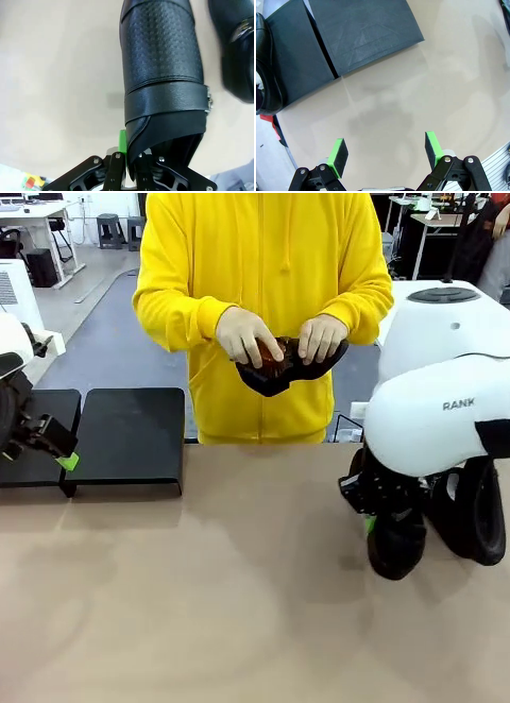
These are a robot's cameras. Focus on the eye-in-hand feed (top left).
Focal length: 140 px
How far is the gripped shoe at (160, 59) from where the picture was taken in centimetres? Round it. Spell it out. nine centimetres
Pixel (156, 38) or the neighbour shoe at (234, 48): which one is nearer the camera? pixel (156, 38)
Is pixel (223, 23) or pixel (38, 79) the nearer one? pixel (223, 23)
Is pixel (222, 29) less than 40 centimetres from the camera? yes
I'd like to know the distance between pixel (24, 36) and pixel (223, 23). In centimetres, please. Round it. Spell it out. thirty-five centimetres
